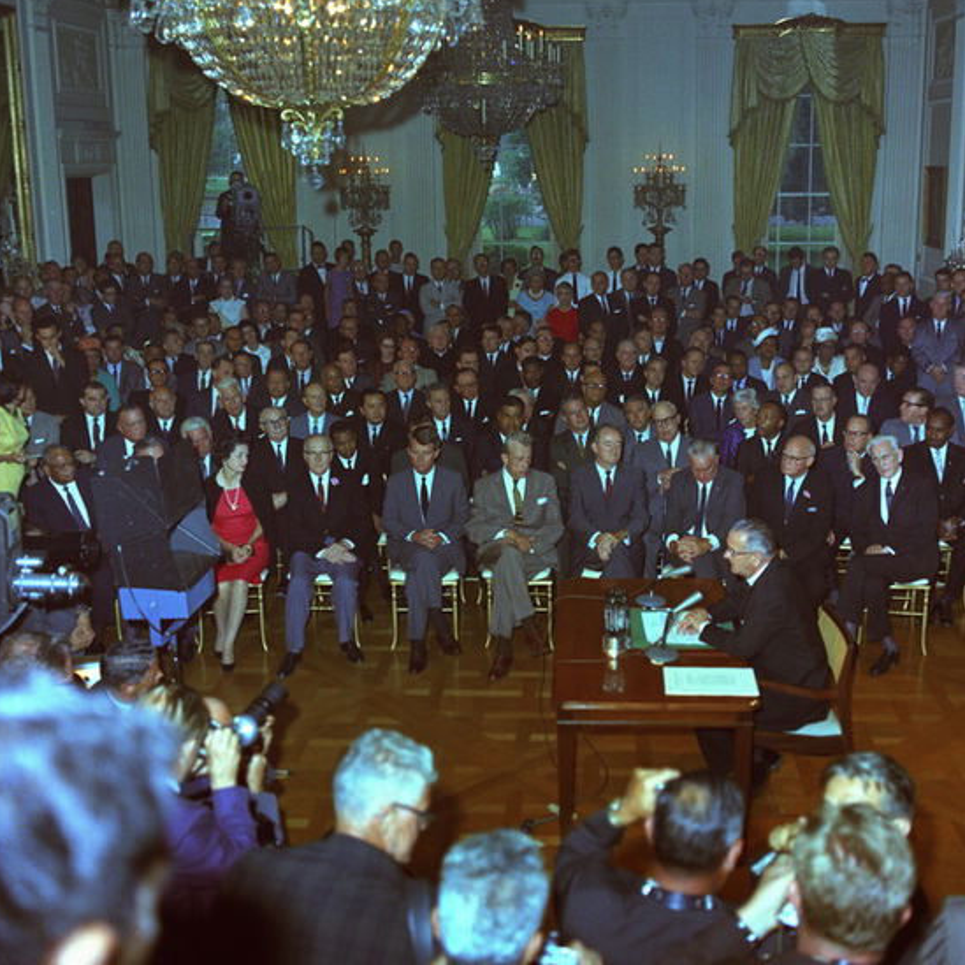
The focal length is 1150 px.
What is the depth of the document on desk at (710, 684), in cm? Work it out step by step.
Opposite edges: (662, 682), (758, 683)
Actual size across the view ≈ 38.2 cm
Size in pixels = √((758 − 662)² + (683 − 682)²) = 96 px
Distance = focal length × actual size ÷ size in pixels = 1150 × 38.2 ÷ 96 = 457.6 cm
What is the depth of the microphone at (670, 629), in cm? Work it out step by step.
Opposite edges: (699, 591), (658, 665)
Actual size across the view ≈ 35.9 cm
Size in pixels = √((699 − 658)² + (665 − 591)²) = 85 px
Distance = focal length × actual size ÷ size in pixels = 1150 × 35.9 ÷ 85 = 485.7 cm
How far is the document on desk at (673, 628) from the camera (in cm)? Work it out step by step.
Opposite edges: (635, 642), (706, 643)
Actual size across the view ≈ 31.0 cm
Size in pixels = √((706 − 635)² + (643 − 642)²) = 71 px
Distance = focal length × actual size ÷ size in pixels = 1150 × 31.0 ÷ 71 = 502.1 cm
